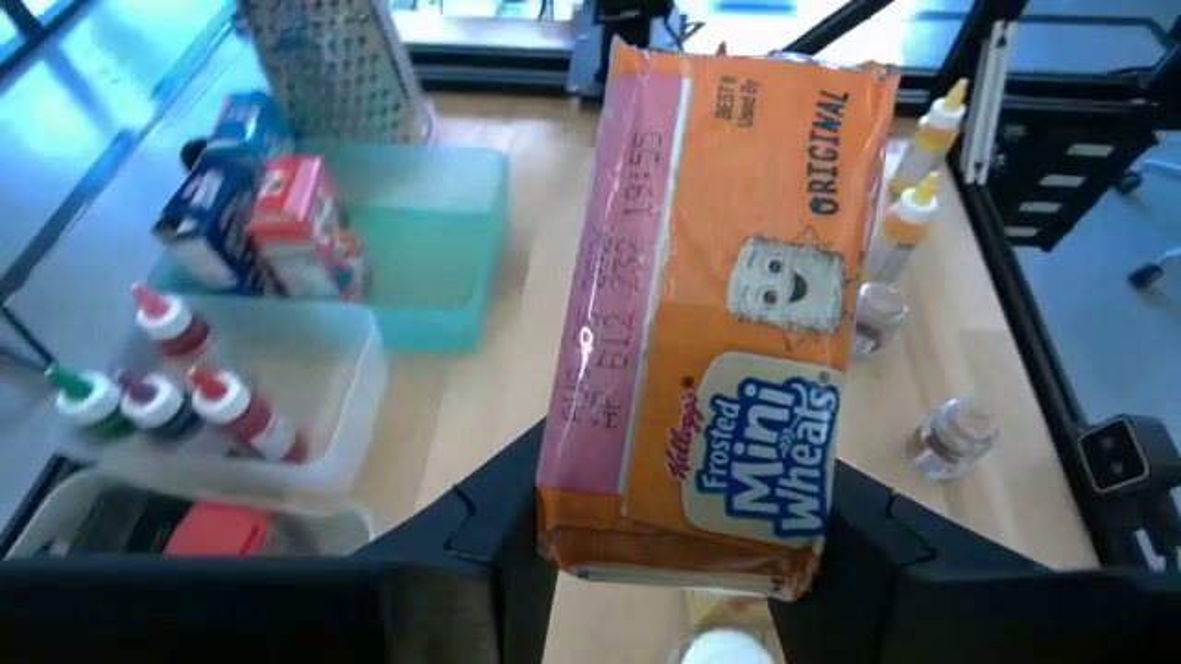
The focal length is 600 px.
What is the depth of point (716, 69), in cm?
7.7
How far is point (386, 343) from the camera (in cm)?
48.4
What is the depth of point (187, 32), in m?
2.449
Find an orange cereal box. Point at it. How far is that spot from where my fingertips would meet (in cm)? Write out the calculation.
Where the fingertips would meet: at (651, 442), depth ≈ 11.0 cm
Orange cereal box: at (718, 316), depth ≈ 7.3 cm
Ahead = object depth − fingertip depth = 7.3 − 11.0 = -3.7 cm
Right of the fingertips ≈ 0.5 cm
Down from the fingertips ≈ -2.2 cm
Total distance = √(ahead² + right² + down²) = √((-3.7)² + 0.5² + (-2.2)²) = 4.3 cm
